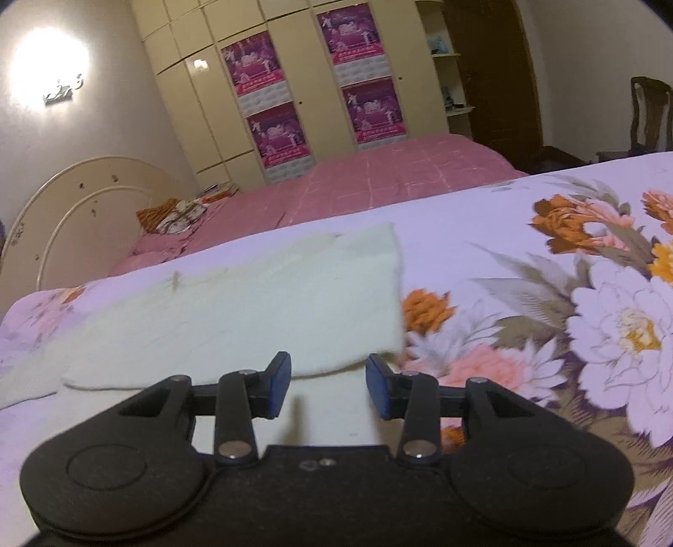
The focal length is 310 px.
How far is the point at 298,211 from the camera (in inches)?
46.36

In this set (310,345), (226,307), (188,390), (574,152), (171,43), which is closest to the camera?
(188,390)

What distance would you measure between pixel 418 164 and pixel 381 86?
1045mm

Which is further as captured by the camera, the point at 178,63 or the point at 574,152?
the point at 574,152

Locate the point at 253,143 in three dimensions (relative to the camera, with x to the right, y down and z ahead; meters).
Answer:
(-0.568, -1.075, 2.099)

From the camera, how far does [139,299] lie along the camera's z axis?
0.343 m

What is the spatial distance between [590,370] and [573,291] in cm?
6.7

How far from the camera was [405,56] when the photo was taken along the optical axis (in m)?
1.715

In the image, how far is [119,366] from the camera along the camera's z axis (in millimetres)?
241

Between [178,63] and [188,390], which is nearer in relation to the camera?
[188,390]

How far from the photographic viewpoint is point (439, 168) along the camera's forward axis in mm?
1184

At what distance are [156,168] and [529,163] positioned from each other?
9.542 feet

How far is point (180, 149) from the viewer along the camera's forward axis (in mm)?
2043

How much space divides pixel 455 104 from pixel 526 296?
8.893ft

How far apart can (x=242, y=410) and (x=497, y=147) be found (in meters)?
3.117

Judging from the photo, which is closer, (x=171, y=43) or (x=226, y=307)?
(x=226, y=307)

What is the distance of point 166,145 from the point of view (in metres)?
1.872

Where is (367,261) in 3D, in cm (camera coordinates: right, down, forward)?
(2.9, -2.3, 25.1)

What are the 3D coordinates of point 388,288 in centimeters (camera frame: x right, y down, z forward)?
(4.0, -0.1, 21.7)

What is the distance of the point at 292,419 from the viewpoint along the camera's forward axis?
0.155 metres

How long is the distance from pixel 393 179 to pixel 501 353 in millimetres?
1169

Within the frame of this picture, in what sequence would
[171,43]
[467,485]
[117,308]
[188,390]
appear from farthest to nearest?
1. [171,43]
2. [117,308]
3. [188,390]
4. [467,485]

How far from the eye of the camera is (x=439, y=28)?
71.27 inches
